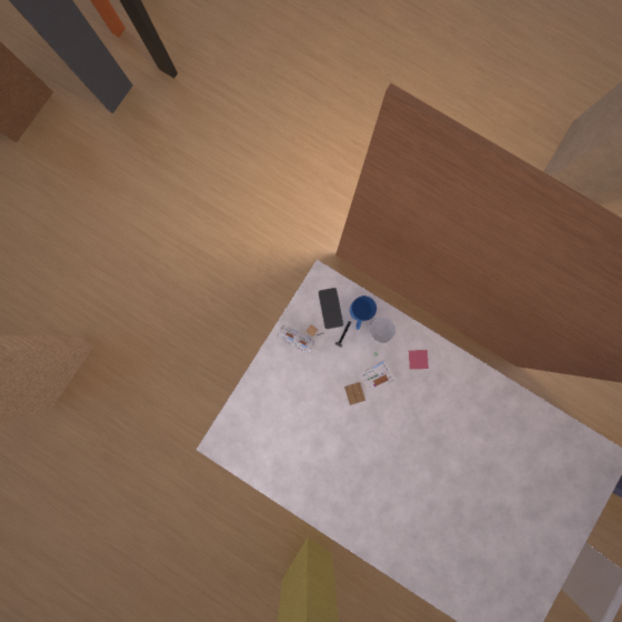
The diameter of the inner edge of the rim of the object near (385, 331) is 0.088 m.
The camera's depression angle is 86 deg.
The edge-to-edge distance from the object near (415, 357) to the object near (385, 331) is 0.088 m.
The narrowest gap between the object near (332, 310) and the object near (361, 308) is 0.030 m.
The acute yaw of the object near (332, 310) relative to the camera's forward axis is 11 deg.
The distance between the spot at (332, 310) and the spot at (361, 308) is 0.109 m.
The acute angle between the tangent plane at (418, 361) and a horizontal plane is 0 deg.
